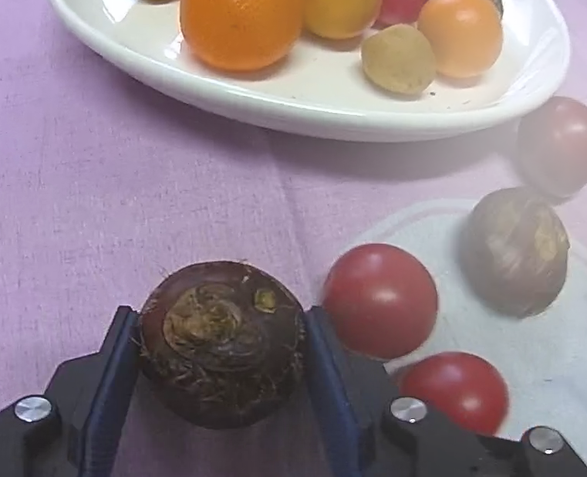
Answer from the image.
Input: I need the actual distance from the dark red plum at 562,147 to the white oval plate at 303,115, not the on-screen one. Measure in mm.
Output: 101 millimeters
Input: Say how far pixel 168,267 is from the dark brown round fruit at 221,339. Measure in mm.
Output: 41 millimeters
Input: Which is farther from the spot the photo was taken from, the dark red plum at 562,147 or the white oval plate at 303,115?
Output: The dark red plum
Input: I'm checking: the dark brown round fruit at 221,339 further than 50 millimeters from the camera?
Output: Yes
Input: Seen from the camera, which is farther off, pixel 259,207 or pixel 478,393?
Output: Pixel 259,207
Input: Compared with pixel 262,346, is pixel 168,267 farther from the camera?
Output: Yes
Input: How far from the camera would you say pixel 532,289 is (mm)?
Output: 134 millimeters
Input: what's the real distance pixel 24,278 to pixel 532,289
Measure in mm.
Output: 154 millimeters
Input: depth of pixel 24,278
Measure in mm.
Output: 125 millimeters
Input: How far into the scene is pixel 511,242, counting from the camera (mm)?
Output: 135 millimeters
